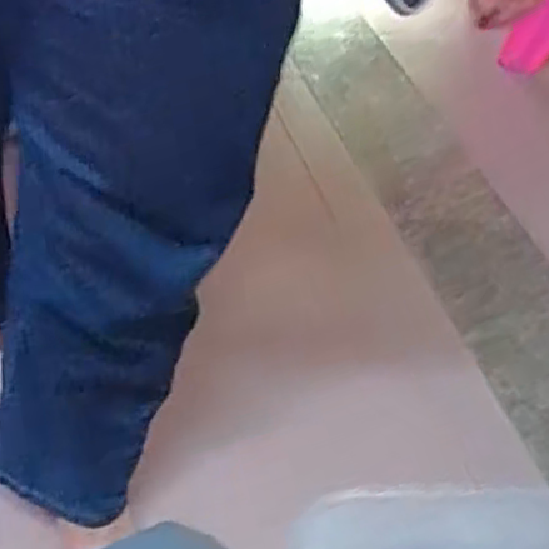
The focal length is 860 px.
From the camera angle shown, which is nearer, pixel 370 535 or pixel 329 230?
pixel 370 535

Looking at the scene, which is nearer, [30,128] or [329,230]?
[30,128]

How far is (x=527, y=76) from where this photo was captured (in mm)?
1952

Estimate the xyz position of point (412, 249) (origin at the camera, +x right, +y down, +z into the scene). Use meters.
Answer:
(0.223, -0.047, 1.498)

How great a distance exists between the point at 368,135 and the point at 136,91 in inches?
44.25

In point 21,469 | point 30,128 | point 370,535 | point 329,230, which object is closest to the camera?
point 30,128

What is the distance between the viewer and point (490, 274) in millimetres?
1457

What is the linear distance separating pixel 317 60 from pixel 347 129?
0.204 m

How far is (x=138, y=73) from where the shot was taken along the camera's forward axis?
576 mm

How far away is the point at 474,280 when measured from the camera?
4.757 feet

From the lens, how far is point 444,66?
2.015m

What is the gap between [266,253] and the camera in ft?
4.667

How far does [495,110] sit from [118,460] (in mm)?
1349

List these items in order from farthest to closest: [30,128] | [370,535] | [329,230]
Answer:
[329,230] → [370,535] → [30,128]

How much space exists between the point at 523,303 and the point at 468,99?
70.0cm

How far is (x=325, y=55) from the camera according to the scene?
180.6 centimetres

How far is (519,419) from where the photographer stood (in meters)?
1.299

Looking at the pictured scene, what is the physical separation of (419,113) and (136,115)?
47.19 inches

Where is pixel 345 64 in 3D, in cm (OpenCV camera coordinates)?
(15.0, -44.1, 180.6)

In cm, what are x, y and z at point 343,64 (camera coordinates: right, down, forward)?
(14.5, -44.0, 180.5)

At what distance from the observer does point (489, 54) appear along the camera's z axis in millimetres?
2003

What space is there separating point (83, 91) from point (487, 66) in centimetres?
156.8
